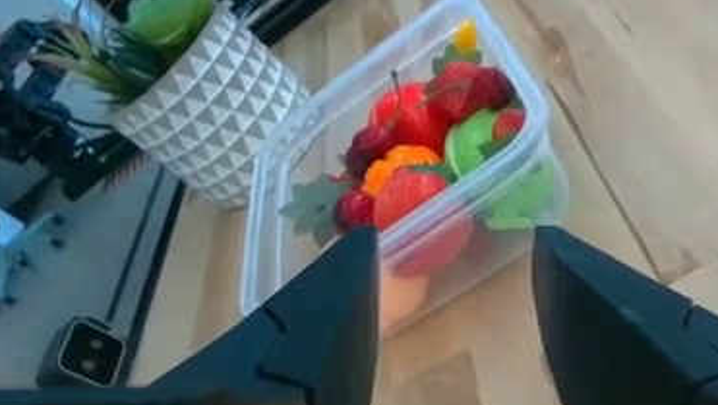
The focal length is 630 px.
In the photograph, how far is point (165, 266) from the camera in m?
0.565

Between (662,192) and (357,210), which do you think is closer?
(662,192)

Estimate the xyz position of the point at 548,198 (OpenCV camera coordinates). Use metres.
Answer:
(0.084, -0.002, 0.273)

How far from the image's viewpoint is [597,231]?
0.912 feet

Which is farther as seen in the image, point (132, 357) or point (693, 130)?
point (132, 357)

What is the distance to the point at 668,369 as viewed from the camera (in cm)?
6.2

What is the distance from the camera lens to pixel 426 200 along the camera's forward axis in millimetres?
272

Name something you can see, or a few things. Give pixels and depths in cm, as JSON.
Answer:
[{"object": "tupperware", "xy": [302, 167], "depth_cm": 40.9}, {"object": "produce", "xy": [434, 146], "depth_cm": 33.7}]

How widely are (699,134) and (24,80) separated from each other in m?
0.903

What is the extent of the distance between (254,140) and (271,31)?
1.013 ft

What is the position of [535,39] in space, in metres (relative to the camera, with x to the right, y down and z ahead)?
(0.117, -0.108, 0.402)

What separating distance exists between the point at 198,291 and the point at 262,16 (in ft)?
1.411

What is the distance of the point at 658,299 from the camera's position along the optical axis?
7.6cm

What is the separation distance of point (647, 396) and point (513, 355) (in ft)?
0.690

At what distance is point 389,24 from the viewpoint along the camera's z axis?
571 mm

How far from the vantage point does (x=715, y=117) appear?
0.270m

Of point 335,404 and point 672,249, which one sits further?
point 672,249

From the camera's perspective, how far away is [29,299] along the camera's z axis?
326.4cm
